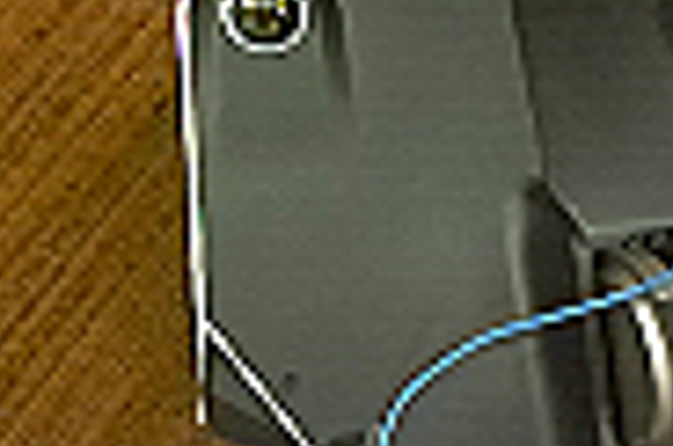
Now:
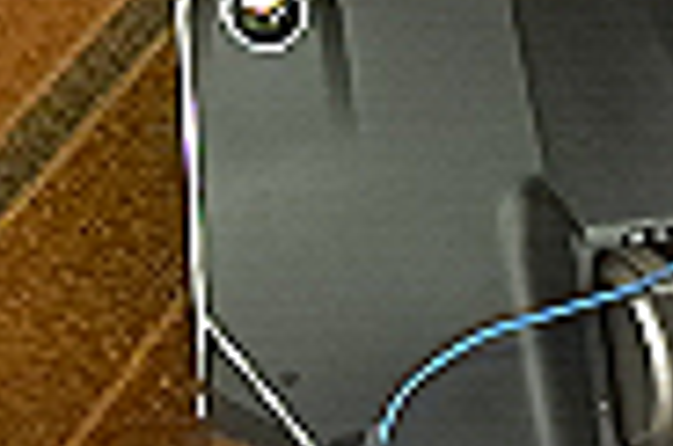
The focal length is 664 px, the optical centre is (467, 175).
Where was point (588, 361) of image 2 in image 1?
[589, 366]
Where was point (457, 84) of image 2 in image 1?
[457, 86]
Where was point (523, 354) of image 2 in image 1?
[527, 356]
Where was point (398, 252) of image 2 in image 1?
[399, 254]
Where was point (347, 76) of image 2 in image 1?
[347, 78]
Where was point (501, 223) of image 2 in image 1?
[501, 225]
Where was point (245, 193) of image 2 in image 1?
[245, 196]
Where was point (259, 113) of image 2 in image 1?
[259, 115]
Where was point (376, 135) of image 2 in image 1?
[377, 137]
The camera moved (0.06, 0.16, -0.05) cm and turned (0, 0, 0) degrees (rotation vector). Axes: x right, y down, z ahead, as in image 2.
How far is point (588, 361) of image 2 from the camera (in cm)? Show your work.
Same point in image 1: (589, 366)
Lens distortion: small
Corrected for the turn = (589, 366) rotated by (0, 0, 0) degrees = (589, 366)
Disparity in y = 366 − 361 = 5 px, too small to triangulate
Estimated depth ≈ 40.3 cm
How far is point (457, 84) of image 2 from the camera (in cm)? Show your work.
Same point in image 1: (457, 86)
Lens distortion: small
Corrected for the turn = (457, 86) rotated by (0, 0, 0) degrees = (457, 86)
Disparity in y = 86 − 84 = 2 px, too small to triangulate
Estimated depth ≈ 45.2 cm
